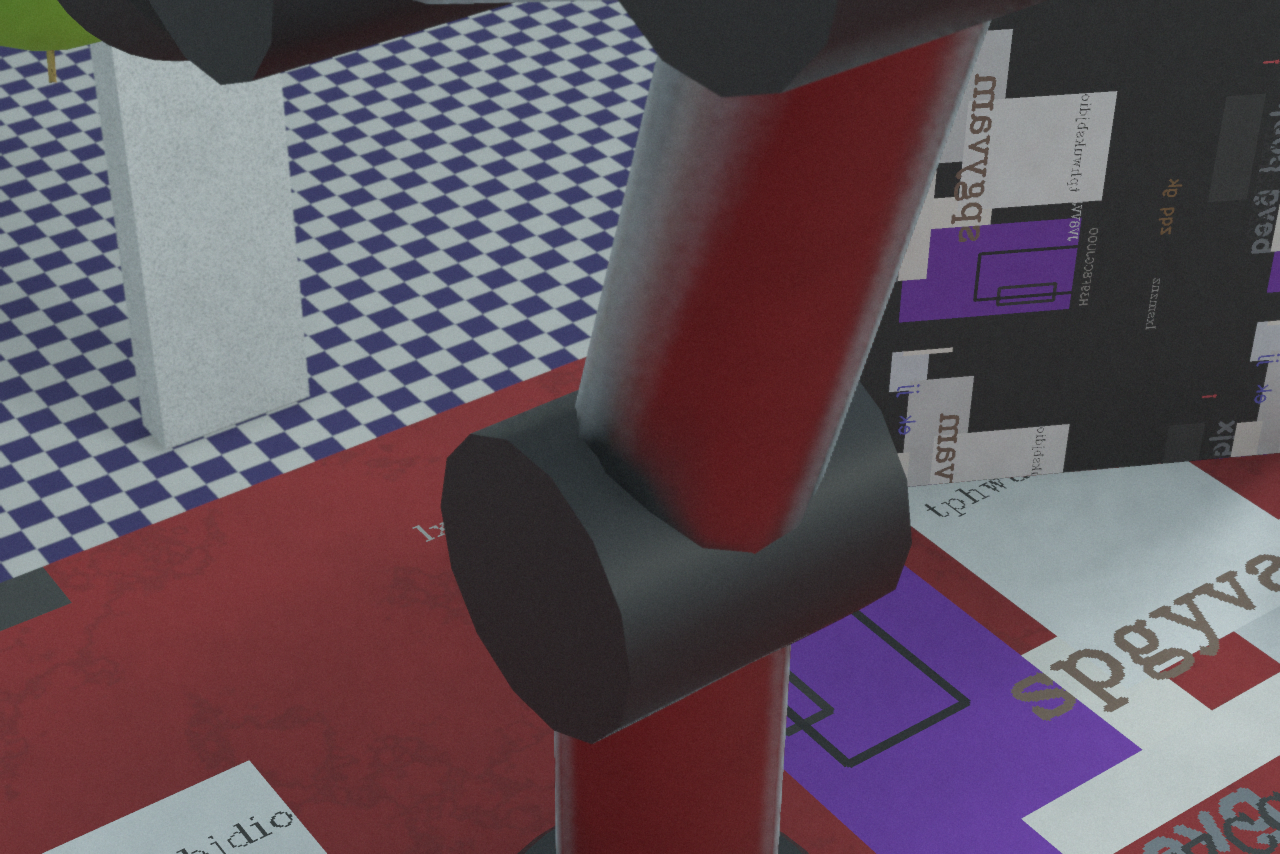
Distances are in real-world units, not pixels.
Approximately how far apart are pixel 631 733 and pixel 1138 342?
331 millimetres

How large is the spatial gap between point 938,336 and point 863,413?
0.271 meters

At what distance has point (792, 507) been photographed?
19.23 inches

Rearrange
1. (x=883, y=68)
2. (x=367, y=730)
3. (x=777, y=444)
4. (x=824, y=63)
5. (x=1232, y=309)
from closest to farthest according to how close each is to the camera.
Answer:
(x=824, y=63), (x=883, y=68), (x=777, y=444), (x=367, y=730), (x=1232, y=309)

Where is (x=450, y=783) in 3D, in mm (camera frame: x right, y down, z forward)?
(-57, 107, 689)

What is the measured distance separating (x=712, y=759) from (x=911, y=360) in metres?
0.278

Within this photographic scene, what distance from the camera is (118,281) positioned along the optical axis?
255.7cm

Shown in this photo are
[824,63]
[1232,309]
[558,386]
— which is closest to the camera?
[824,63]

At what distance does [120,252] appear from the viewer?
2205 mm

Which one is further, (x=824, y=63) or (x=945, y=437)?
(x=945, y=437)

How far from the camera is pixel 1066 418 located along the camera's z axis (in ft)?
2.642

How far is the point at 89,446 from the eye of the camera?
7.550 ft

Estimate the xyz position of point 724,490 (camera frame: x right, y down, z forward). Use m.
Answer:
(0.017, 0.013, 0.472)

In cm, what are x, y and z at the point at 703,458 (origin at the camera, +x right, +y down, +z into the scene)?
(1.3, 0.6, 46.6)

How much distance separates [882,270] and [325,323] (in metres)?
2.090

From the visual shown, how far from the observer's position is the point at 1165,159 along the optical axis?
75.0 cm

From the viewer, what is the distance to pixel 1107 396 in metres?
0.803

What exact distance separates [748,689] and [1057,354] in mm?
302

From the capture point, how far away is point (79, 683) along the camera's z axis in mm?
724

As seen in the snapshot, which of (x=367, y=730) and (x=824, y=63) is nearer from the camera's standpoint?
(x=824, y=63)

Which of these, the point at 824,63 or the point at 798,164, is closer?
the point at 824,63

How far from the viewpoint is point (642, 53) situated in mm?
3033

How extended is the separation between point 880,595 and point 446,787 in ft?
0.678
